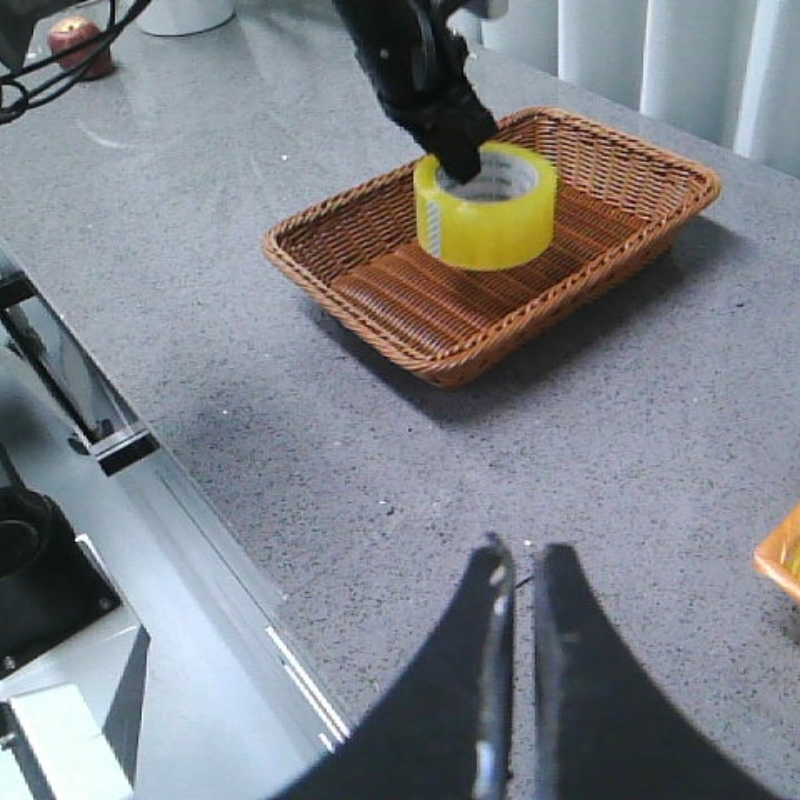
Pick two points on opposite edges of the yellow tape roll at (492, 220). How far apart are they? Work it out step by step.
Real span ≈ 10.6 cm
Edges: (417, 205), (554, 205)
Span in the image = 554 - 417 = 137 px
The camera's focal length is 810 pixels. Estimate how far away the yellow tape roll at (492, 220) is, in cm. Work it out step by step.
Distance = focal length × real span / span in the image = 810 × 10.6 / 137 = 62.7 cm
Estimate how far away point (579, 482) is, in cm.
55.9
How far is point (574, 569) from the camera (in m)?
0.101
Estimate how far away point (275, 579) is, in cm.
51.8
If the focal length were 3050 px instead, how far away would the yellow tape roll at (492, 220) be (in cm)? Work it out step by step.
Distance = focal length × real span / span in the image = 3050 × 10.6 / 137 = 236.0 cm
